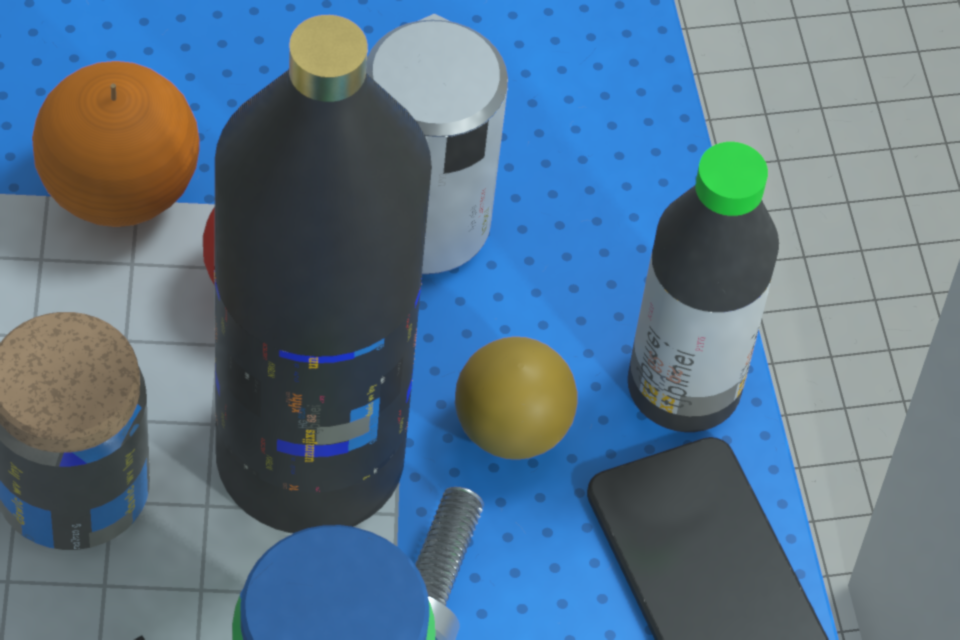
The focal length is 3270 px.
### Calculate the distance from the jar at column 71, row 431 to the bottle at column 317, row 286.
Approx. 0.5ft

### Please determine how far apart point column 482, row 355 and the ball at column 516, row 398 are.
Approx. 0.1ft

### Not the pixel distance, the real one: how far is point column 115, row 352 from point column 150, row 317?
Approx. 0.4ft

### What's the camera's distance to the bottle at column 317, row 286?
Approx. 4.3ft

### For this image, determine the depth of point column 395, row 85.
Approx. 4.9ft

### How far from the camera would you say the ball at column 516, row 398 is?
Approx. 4.9ft

